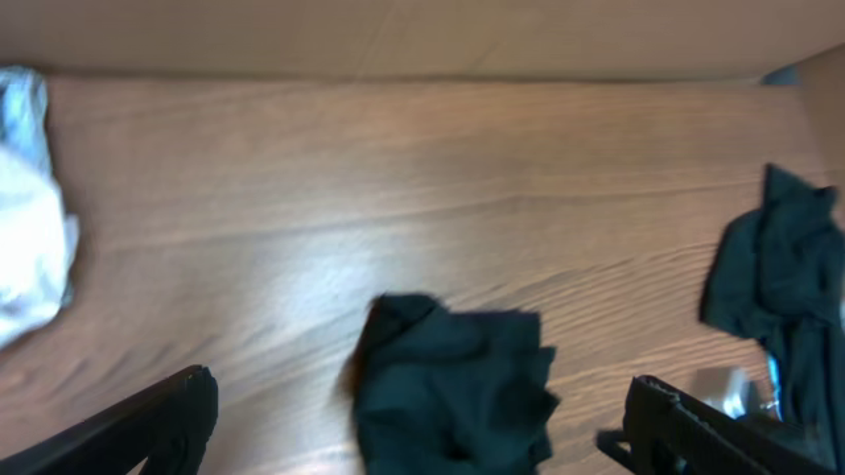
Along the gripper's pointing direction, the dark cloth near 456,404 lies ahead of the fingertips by 9.3 in.
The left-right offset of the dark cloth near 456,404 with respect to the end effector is 1.3 in to the right.
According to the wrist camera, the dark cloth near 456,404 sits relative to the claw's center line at 10.2 in down.
